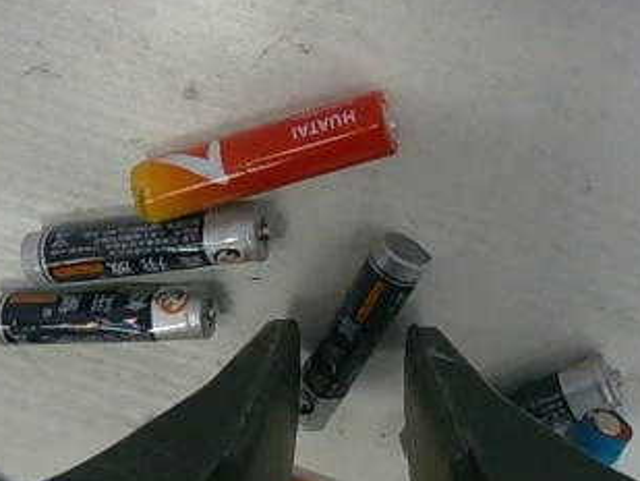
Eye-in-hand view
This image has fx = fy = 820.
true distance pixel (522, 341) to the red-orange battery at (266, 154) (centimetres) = 6
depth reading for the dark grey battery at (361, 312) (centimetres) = 14
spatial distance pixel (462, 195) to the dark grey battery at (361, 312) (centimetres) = 3
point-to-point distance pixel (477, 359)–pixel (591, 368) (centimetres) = 2
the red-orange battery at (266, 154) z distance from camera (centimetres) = 13
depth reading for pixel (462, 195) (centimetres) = 14
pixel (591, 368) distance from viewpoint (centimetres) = 15
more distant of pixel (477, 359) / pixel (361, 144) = pixel (477, 359)
